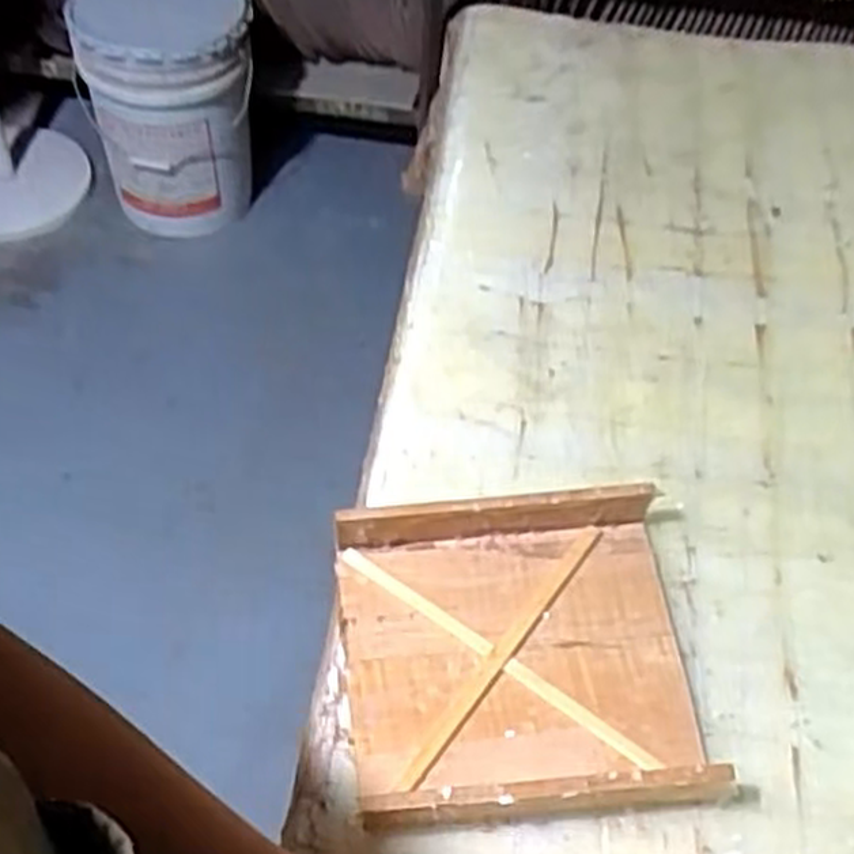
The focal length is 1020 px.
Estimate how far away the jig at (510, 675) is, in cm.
60.2
